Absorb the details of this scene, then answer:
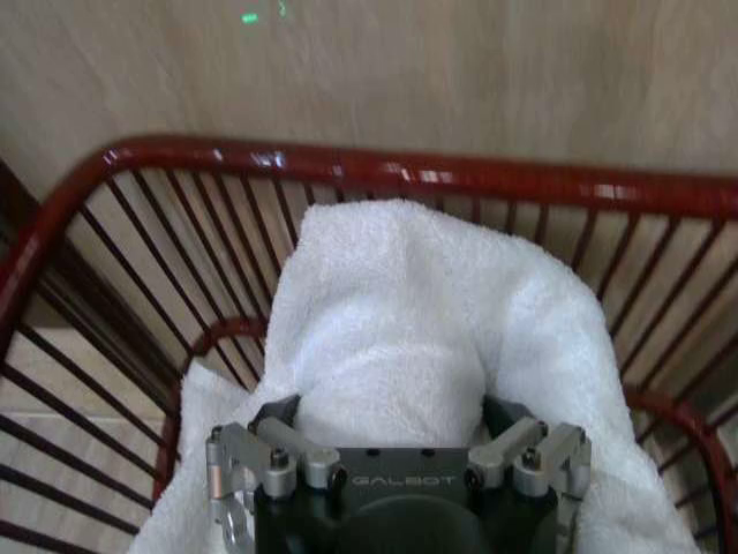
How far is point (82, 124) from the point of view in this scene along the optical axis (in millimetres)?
234

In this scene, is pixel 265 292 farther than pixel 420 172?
Yes

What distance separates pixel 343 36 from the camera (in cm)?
18.6

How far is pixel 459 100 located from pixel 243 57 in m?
0.116

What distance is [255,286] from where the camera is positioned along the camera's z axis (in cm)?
31.3

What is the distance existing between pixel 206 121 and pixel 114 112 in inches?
2.31

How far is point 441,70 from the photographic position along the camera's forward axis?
0.193m

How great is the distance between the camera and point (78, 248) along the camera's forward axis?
31.0cm

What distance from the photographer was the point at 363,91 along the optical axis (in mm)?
203

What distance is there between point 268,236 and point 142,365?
23.3 centimetres

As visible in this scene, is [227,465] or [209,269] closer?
[227,465]

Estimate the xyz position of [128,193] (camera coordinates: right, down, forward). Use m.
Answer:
(-0.161, -0.043, 0.244)

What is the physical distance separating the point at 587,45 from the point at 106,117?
27.2 cm

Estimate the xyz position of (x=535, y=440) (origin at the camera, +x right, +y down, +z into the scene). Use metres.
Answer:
(0.064, 0.047, 0.147)

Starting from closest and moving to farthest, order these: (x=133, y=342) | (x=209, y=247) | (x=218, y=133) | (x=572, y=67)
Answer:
(x=572, y=67)
(x=218, y=133)
(x=209, y=247)
(x=133, y=342)

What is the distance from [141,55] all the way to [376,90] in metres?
0.128

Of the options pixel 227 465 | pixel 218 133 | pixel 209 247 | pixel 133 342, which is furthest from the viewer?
pixel 133 342

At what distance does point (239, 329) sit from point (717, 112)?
34.9cm

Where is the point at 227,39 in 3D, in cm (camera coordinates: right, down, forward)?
(-7.5, -9.3, 19.2)

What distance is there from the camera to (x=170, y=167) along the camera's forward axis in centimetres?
22.5

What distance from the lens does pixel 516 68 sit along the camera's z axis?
0.189 metres

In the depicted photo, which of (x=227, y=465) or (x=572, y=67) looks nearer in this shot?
(x=227, y=465)

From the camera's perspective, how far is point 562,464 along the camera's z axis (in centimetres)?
14.9
